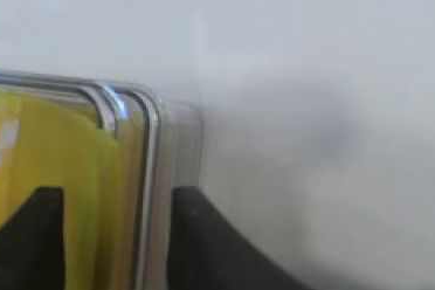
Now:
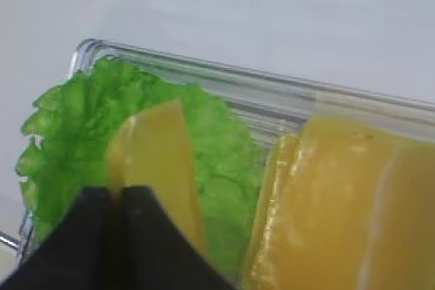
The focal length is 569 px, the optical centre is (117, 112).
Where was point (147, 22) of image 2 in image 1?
out of view
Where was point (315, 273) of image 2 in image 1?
out of view
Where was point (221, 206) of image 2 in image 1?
out of view
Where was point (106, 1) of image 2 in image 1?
out of view
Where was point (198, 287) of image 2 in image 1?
on the gripper
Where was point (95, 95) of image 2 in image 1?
out of view
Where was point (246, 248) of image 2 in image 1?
out of view
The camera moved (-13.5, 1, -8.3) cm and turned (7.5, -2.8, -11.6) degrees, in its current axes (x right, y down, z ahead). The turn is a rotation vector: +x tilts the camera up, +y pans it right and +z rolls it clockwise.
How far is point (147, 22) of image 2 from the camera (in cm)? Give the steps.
In image 1: out of view, so can't triangulate
Estimated depth ≈ 38.2 cm
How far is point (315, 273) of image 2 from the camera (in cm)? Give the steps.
In image 1: out of view, so can't triangulate
Estimated depth ≈ 25.2 cm
